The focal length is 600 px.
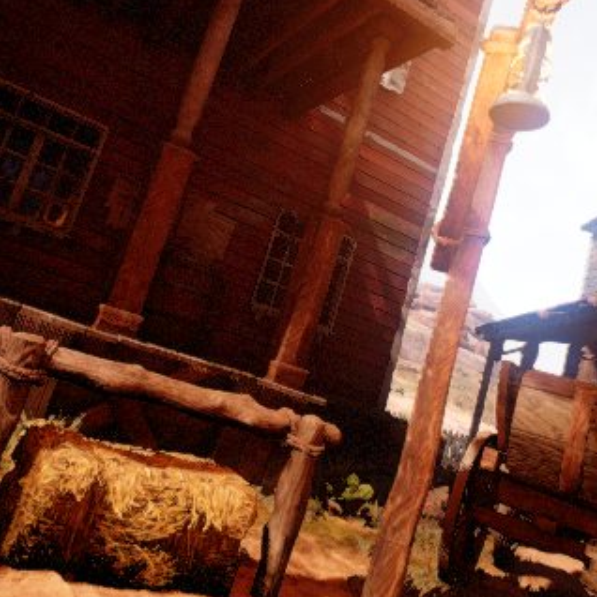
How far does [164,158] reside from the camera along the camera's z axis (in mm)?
4928

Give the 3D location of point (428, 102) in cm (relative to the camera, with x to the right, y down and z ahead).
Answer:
(215, -331, 991)

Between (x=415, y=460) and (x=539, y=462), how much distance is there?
72 cm

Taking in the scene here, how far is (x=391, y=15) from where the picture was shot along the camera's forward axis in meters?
5.60

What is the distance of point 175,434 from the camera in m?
5.21

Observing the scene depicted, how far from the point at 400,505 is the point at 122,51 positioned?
21.3ft

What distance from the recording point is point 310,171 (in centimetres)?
885

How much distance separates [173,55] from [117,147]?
4.93 ft

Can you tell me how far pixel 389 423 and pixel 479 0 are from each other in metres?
7.47

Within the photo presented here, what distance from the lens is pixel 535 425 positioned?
3.60 metres

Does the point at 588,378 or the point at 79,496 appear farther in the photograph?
the point at 588,378

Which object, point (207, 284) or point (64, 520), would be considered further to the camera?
point (207, 284)

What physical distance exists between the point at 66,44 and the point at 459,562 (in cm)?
691

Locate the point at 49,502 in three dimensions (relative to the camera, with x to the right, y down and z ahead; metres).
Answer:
(-1.06, 0.85, 2.56)

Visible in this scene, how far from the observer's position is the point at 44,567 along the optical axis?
8.42ft

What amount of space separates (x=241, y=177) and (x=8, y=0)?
3574mm

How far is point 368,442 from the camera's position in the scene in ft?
33.1

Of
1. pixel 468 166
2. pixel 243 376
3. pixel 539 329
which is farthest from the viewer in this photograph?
pixel 539 329

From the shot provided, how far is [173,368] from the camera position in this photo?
5.18 metres

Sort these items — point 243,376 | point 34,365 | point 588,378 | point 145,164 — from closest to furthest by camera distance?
point 34,365 → point 243,376 → point 145,164 → point 588,378

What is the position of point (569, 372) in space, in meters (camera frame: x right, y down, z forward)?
(6.61, 1.74, 15.34)

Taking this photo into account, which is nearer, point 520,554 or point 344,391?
point 520,554

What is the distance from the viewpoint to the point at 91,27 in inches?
283
